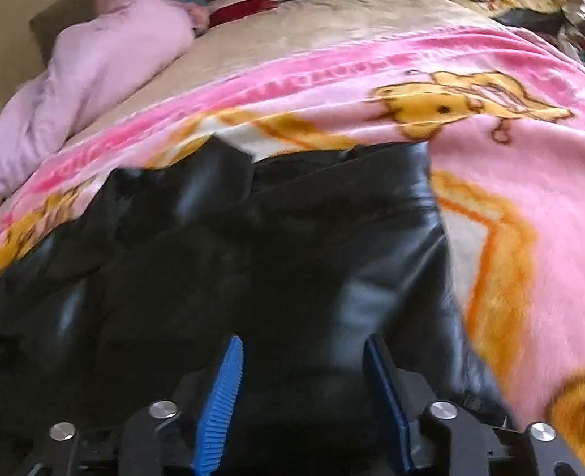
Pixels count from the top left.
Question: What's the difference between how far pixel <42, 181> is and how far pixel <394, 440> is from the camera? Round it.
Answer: 44 centimeters

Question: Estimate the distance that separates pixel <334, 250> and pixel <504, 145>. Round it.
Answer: 18 centimeters

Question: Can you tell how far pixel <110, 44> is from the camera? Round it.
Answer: 72 centimeters

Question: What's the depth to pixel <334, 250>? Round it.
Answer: 18 centimeters

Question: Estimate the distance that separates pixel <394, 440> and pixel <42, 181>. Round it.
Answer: 67 centimeters

